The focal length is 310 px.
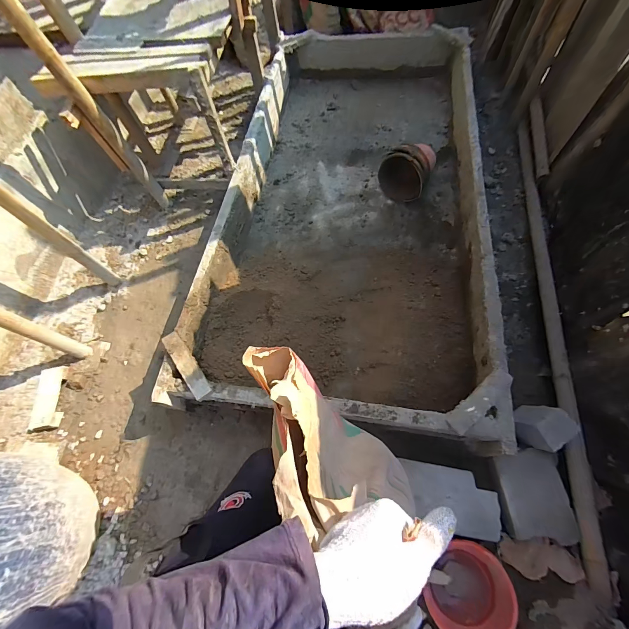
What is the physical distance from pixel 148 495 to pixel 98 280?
42.50 inches

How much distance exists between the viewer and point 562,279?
132.3cm

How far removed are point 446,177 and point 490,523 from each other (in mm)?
1626

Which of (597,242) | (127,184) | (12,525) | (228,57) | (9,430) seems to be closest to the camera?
(12,525)

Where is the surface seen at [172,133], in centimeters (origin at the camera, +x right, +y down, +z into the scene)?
(-95.1, -121.0, 205.4)

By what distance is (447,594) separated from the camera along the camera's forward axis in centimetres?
94.0

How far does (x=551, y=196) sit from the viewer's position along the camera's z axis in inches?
60.69

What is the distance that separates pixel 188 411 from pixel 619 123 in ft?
6.849

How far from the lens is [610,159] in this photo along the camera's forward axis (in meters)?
1.217

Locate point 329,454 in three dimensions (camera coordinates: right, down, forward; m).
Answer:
(0.022, 0.213, 0.468)

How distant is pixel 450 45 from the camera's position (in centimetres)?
198.2

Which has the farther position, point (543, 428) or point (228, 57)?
point (228, 57)

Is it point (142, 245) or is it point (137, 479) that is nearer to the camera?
point (137, 479)

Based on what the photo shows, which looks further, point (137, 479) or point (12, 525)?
point (137, 479)

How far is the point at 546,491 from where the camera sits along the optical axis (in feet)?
3.313

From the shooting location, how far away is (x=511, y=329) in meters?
1.380

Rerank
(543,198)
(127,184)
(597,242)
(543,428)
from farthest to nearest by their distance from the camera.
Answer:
(127,184), (543,198), (597,242), (543,428)

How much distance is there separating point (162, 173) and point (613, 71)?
7.382 feet

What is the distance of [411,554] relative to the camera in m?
0.256

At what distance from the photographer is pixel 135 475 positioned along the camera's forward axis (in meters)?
1.203

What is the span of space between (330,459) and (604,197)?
4.831ft

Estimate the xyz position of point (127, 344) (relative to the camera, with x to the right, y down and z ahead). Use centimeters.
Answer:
(-87.1, 14.1, 143.5)

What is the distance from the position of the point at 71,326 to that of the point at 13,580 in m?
1.024
